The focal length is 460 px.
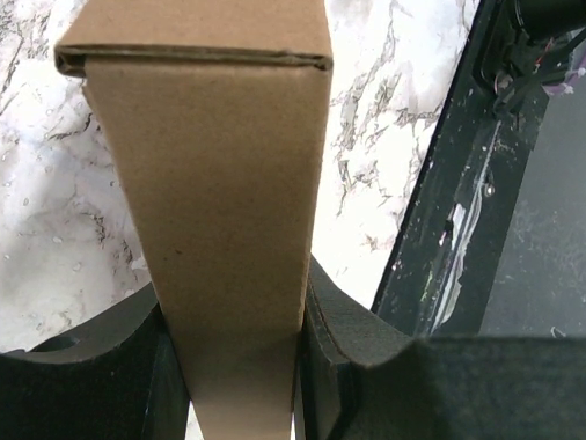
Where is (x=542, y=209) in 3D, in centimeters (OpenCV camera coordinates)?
(25.5, -1.2, 47.7)

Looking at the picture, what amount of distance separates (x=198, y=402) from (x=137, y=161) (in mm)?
85

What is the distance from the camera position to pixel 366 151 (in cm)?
34.1

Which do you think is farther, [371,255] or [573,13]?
[573,13]

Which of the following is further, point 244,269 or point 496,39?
point 496,39

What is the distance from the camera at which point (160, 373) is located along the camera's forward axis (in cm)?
9.1

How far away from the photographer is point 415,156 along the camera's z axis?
37.1cm

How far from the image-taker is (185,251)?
7.5 centimetres

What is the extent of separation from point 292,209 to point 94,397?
37 mm

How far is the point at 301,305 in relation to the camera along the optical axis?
89 mm

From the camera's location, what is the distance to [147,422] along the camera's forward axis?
3.25 inches

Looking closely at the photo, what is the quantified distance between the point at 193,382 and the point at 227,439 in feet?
0.145

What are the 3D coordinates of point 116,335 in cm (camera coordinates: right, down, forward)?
(-3.1, 2.0, 7.8)

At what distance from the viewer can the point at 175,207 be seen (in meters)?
0.067

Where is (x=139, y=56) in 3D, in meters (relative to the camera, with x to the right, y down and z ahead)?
(-0.018, -0.019, 0.050)

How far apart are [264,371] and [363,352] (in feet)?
0.148

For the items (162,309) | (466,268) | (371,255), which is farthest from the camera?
(466,268)

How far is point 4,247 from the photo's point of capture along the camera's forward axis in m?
0.210

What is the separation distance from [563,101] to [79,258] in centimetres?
50.2

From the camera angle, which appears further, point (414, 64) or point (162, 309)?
point (414, 64)

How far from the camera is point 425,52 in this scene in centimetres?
37.5

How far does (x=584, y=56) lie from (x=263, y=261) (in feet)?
1.881

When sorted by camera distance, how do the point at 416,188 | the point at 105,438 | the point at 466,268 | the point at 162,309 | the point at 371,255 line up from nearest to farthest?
the point at 105,438 → the point at 162,309 → the point at 371,255 → the point at 416,188 → the point at 466,268
